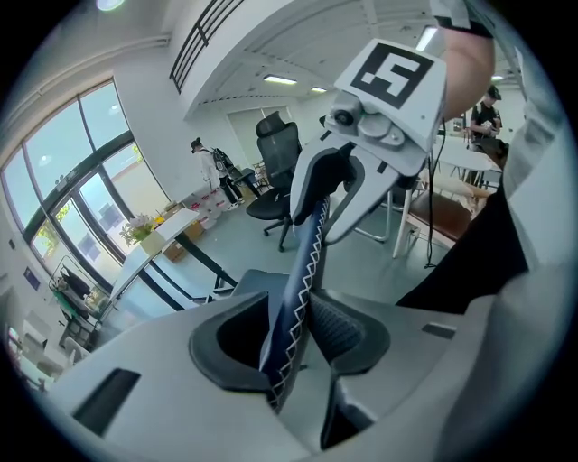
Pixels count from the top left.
Input: Is the spot at (241, 142) further back in the scene than the spot at (174, 203)?
Output: yes
Input: Given 20 feet, is the spot at (176, 252) nearer the camera than that?
Output: yes
Input: Which one's further back, the spot at (206, 139) or the spot at (270, 137)? Tell me briefly.
Output: The spot at (206, 139) is deeper.
Input: Depth check: which is nearer the camera, the spot at (302, 293) or the spot at (198, 263)? Tell me briefly.
Output: The spot at (302, 293) is nearer.
